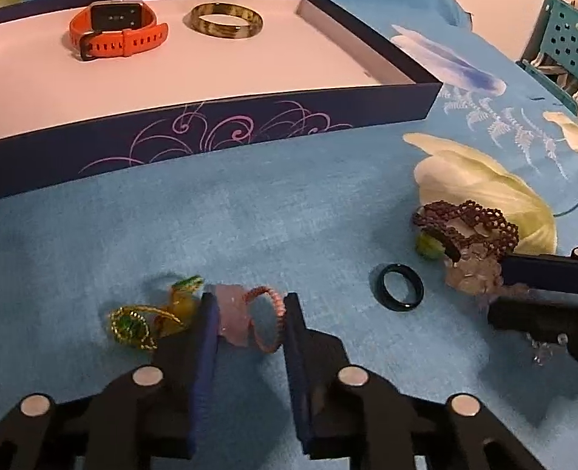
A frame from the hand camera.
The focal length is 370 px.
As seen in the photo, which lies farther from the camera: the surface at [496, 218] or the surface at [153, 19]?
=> surface at [153, 19]
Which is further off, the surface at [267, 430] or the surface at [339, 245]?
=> surface at [339, 245]
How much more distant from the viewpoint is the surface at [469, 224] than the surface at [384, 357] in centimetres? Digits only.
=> 5.9
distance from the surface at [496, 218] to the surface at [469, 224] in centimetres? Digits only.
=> 1.7
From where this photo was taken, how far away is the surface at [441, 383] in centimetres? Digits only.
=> 13.4
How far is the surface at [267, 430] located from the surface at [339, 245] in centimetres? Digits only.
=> 8.4
